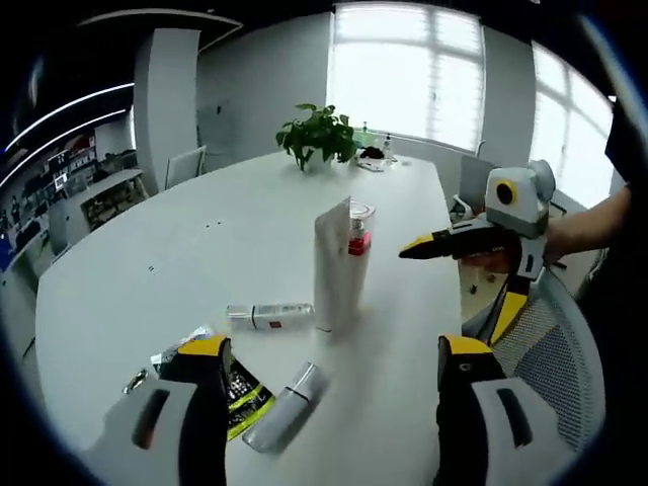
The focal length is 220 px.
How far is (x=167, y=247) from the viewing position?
426 mm

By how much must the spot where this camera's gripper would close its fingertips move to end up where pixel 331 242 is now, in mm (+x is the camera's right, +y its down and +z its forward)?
(5, -50, 56)

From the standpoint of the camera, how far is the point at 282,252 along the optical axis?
0.441m

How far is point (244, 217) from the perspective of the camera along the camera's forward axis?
1.873 feet

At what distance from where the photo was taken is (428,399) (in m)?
0.190

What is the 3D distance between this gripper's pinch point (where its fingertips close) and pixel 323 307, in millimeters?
102

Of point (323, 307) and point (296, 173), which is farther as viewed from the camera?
point (296, 173)

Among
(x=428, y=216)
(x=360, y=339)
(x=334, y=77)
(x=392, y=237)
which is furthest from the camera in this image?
(x=334, y=77)

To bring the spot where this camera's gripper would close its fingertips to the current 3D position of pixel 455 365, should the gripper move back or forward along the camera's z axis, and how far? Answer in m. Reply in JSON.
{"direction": "back", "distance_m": 0.052}

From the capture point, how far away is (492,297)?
4.385ft

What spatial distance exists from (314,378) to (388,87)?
255.9cm

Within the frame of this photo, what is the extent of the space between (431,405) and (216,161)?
152.07 inches

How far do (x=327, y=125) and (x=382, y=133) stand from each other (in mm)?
1550

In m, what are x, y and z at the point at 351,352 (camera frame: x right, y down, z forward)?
(0.031, 0.148, 0.258)

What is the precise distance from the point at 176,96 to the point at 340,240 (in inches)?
121.05

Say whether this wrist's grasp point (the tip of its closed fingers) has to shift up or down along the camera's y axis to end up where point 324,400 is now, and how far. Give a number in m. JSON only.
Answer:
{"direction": "down", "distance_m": 0.133}

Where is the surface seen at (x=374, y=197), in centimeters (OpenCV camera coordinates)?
(16.2, -15.8, 74.2)

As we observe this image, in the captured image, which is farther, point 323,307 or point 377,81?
point 377,81

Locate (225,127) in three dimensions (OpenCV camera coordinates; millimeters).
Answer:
(-1609, -1793, 2698)

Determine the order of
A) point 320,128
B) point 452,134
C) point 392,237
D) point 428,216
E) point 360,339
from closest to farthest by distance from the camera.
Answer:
point 360,339, point 392,237, point 428,216, point 320,128, point 452,134

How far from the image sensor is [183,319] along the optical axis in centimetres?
27.0

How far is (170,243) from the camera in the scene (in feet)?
1.450

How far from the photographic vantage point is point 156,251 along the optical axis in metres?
0.408

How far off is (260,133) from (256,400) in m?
3.052

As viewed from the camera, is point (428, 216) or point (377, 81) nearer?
point (428, 216)

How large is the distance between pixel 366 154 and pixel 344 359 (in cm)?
146.9

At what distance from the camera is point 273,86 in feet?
7.176
